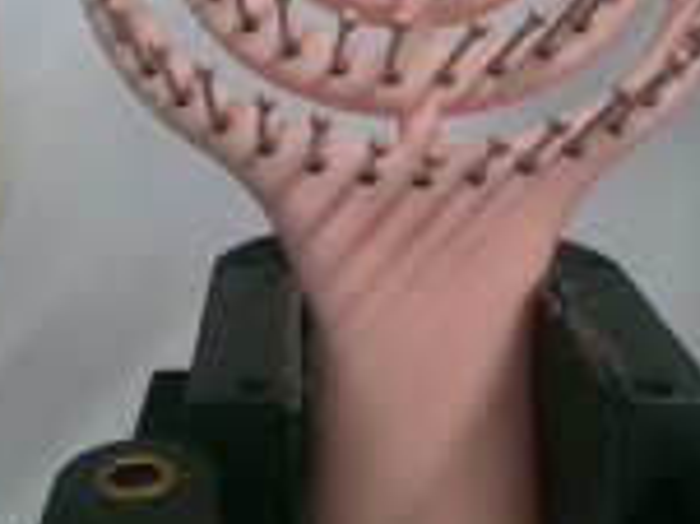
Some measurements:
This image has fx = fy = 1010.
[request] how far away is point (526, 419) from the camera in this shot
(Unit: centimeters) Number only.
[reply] 9.1
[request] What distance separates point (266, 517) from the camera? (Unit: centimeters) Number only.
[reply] 7.7
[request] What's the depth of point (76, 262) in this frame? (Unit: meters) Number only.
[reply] 0.230
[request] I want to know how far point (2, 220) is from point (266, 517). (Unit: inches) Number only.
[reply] 7.0
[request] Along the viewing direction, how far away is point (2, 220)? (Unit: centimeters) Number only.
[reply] 23.7
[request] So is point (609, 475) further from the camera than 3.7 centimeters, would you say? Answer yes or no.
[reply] yes
